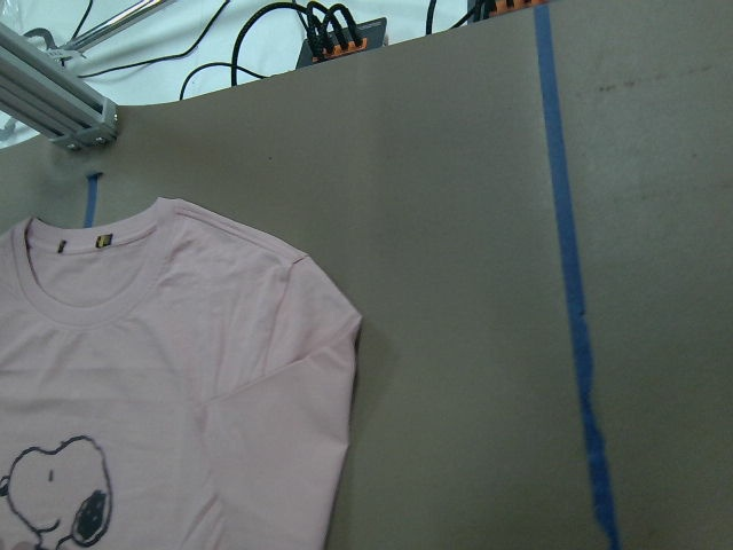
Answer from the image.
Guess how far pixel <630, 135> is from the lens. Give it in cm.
33 centimeters.
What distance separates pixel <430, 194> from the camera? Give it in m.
0.37 meters.
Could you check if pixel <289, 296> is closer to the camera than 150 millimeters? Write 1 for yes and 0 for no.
0
